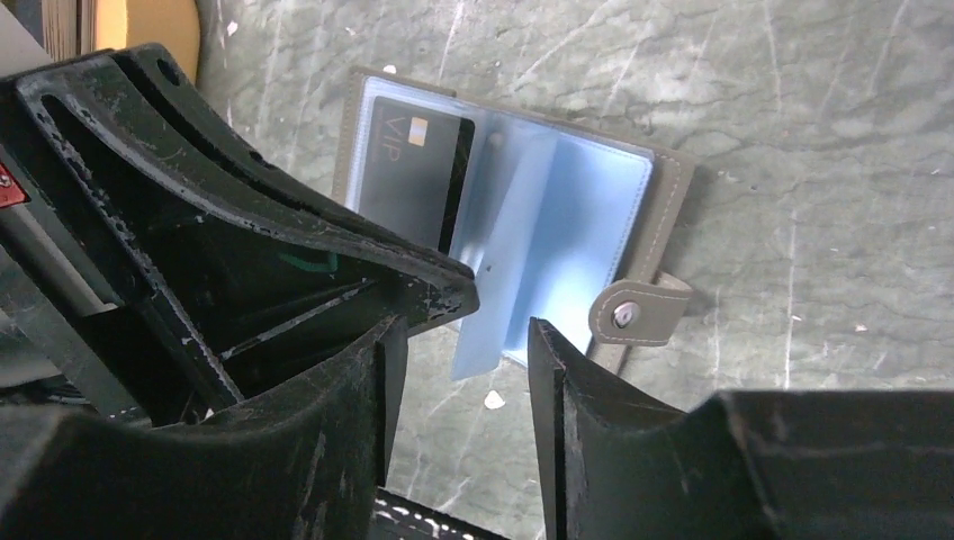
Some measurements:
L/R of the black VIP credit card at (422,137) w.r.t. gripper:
Left
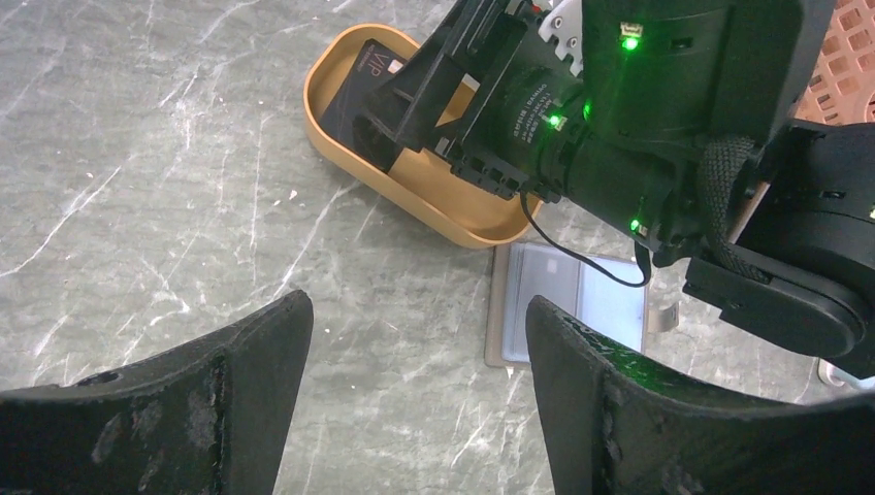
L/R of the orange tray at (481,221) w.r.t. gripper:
Right
